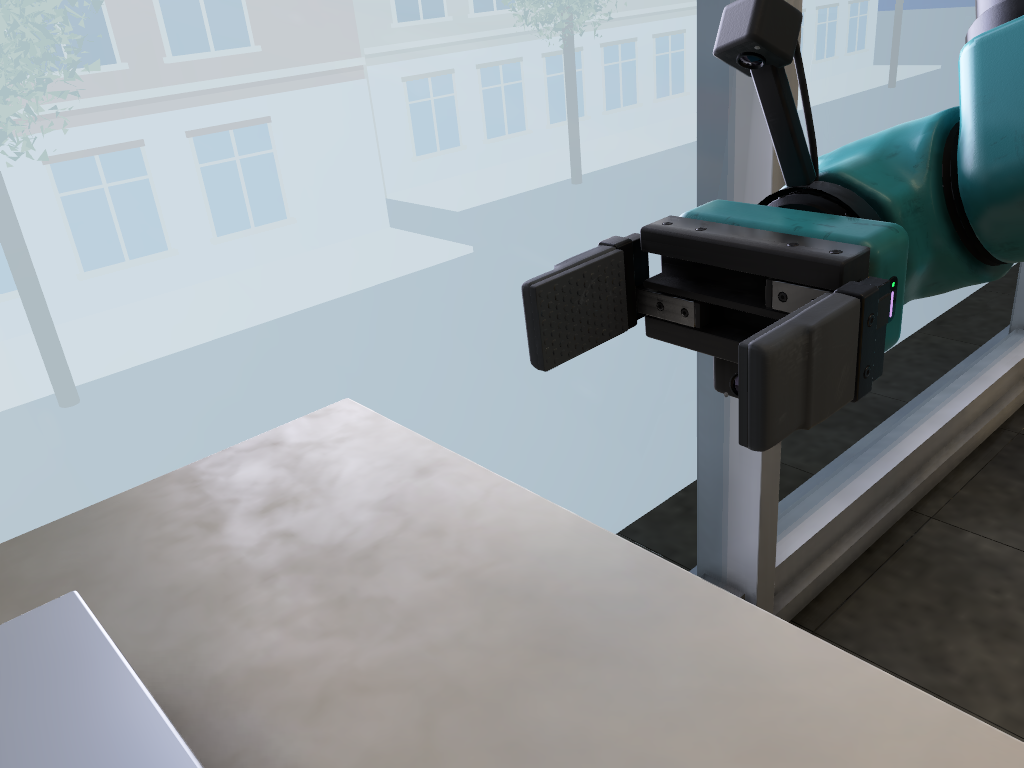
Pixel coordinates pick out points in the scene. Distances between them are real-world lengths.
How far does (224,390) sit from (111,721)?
40.288 feet

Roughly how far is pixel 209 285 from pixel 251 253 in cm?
120.2

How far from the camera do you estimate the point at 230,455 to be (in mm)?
619

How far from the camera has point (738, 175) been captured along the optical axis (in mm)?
1259

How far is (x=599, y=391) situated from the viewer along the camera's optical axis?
35.419 feet

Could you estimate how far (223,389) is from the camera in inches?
471.50

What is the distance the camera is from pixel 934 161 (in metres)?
0.368

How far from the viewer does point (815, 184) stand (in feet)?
1.183

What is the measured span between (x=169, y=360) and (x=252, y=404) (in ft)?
8.636

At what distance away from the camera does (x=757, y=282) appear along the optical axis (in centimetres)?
34.5

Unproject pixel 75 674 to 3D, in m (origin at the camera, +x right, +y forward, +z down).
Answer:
(-0.168, 0.326, 0.112)

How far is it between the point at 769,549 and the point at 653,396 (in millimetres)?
9096

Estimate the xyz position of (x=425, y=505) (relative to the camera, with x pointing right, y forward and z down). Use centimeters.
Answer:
(-5.5, 53.4, 7.7)

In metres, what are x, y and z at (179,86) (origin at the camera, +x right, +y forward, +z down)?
(-5.983, 15.214, -5.353)

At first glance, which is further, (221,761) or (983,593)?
(983,593)

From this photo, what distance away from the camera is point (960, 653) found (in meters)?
1.539

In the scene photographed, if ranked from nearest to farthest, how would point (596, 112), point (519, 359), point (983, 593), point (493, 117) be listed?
point (983, 593) < point (519, 359) < point (493, 117) < point (596, 112)

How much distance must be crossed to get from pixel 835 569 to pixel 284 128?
55.239 feet

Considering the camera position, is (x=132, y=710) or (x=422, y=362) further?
(x=422, y=362)

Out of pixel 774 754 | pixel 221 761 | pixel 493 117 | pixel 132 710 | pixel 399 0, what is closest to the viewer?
pixel 132 710

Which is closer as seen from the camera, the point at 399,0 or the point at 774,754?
the point at 774,754

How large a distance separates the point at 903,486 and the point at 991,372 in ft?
1.847

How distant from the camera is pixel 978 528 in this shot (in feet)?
6.101
